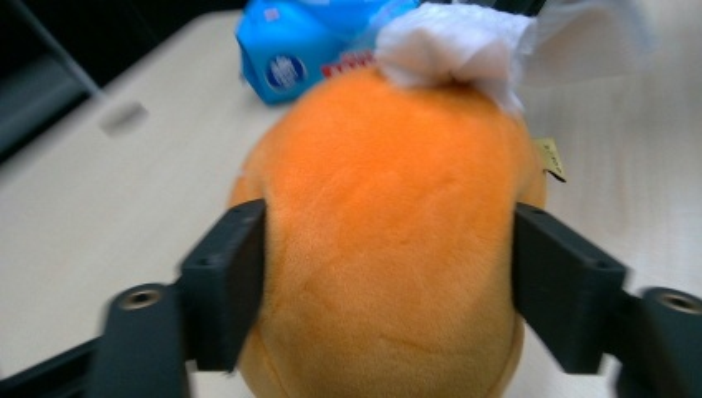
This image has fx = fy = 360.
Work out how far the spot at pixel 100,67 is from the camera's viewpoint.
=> 1694 millimetres
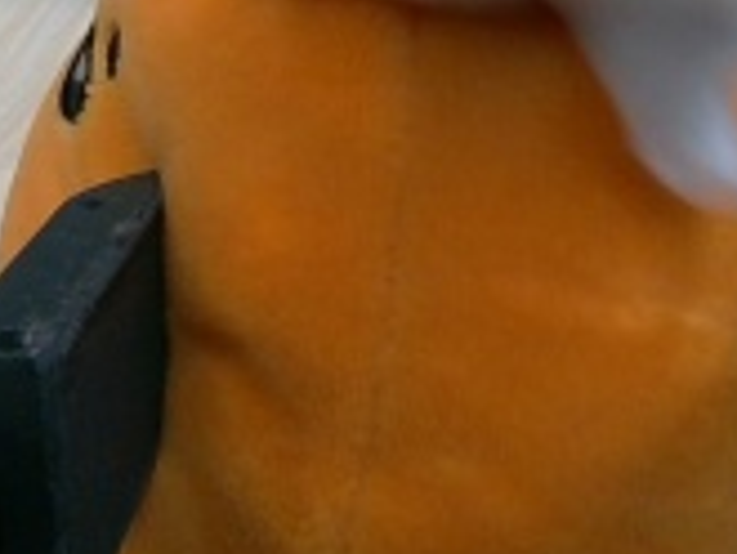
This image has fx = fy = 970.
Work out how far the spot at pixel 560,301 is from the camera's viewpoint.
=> 77 millimetres
